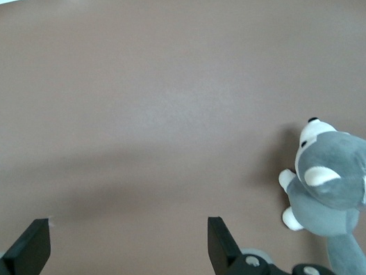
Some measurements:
Input: Quick check: fingertips to the dog near (329, 199), along the approach axis, how far in centimetres?
Output: ~20 cm
Input: The dog near (329, 199) left of the gripper? Yes or no?
Output: No
